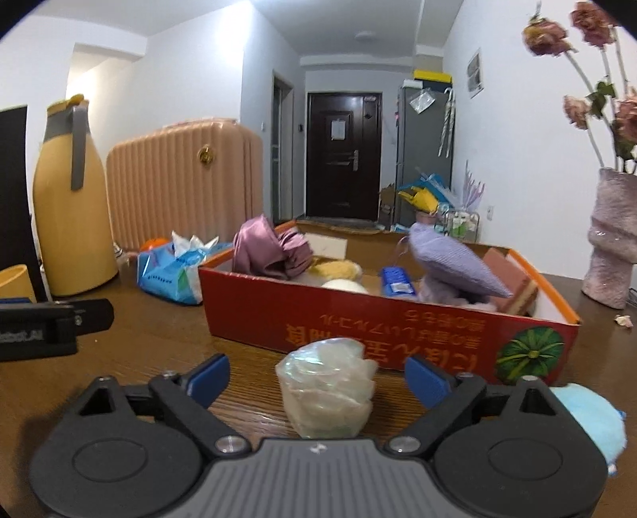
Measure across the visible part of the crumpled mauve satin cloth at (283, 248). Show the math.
True size ≈ 6.9 cm
Edge pixels: (233, 241), (311, 253)
Size in pixels = √((311 - 233)² + (253 - 241)²) = 79 px
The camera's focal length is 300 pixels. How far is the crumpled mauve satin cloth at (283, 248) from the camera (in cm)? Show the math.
Distance from the camera = focal length × true size / size in pixels = 300 × 6.9 / 79 = 26.2 cm
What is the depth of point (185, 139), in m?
0.401
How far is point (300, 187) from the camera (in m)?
4.472
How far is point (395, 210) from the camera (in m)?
2.940
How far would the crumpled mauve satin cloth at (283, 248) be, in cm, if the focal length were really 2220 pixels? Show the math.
Distance from the camera = focal length × true size / size in pixels = 2220 × 6.9 / 79 = 193.9 cm
